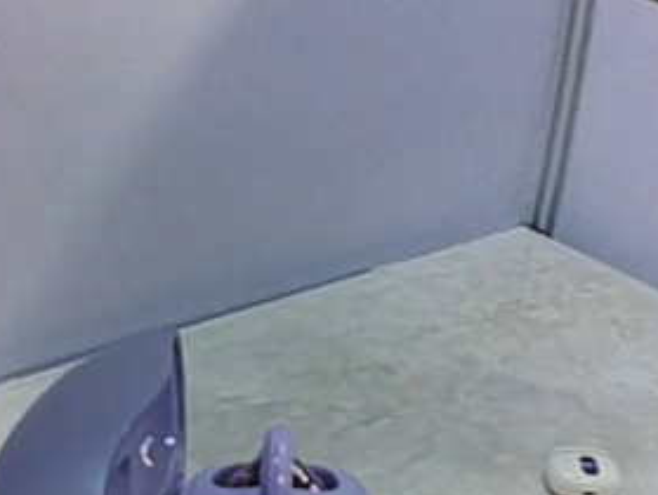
Q: If I'm looking through this camera, how far away is point (399, 215)? Use a full sentence.
A: Point (399, 215) has a depth from the camera of 84.9 cm.
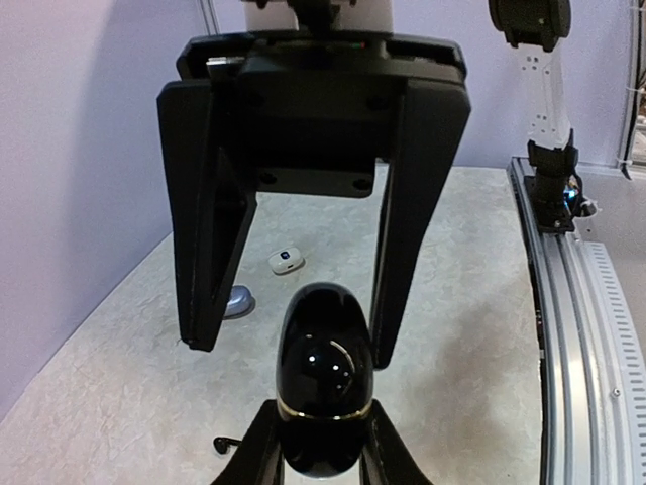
Q: If I'm looking through this camera, how far away is point (111, 306)? Use a full sentence.
A: Point (111, 306) has a depth from the camera of 53.9 cm.
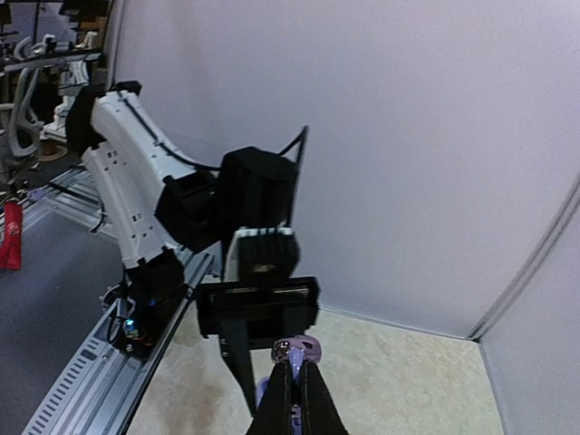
Q: If I'm looking through this camera, how far away is point (260, 175)? Use a full sentence.
A: Point (260, 175) has a depth from the camera of 25.9 cm.
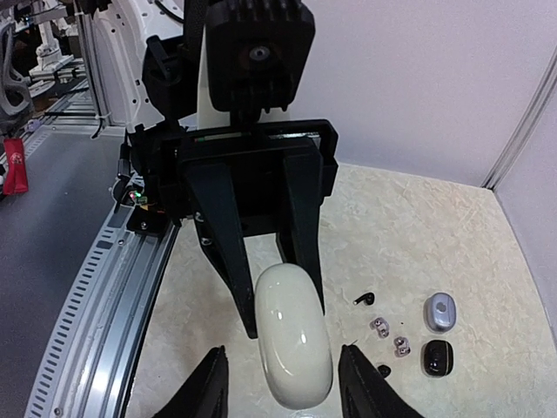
Q: If I'm looking through this camera, how far away is point (140, 50)? Use a full sentence.
A: Point (140, 50) has a depth from the camera of 24.2 cm.
